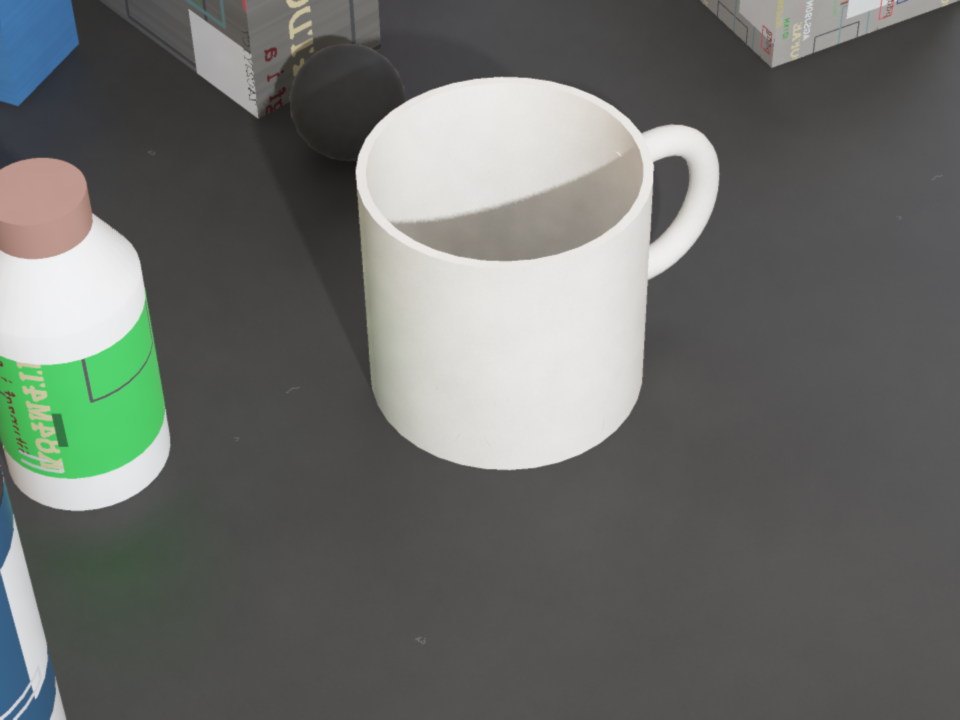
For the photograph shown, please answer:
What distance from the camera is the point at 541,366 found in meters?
0.652

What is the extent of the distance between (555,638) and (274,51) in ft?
0.904

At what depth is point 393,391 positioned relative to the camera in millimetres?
684

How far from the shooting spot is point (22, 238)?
60.8cm

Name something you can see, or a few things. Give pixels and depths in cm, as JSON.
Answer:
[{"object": "mug", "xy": [523, 323], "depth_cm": 63.8}]

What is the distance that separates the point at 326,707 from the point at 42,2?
0.331 meters

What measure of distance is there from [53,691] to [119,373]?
0.353 ft

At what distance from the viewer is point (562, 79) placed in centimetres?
82.7

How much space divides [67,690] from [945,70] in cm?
42.0

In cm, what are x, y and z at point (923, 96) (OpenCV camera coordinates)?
(17.0, -10.1, 81.6)

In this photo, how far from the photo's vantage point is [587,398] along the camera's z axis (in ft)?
2.201

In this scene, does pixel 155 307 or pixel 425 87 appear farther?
pixel 425 87

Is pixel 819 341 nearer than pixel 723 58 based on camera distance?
Yes

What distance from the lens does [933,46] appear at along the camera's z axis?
0.839 metres

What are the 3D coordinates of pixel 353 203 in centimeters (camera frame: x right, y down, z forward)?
(-4.6, -5.7, 77.7)

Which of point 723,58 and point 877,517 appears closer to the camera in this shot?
point 877,517

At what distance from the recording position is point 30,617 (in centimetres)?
55.0

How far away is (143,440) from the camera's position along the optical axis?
0.667 metres
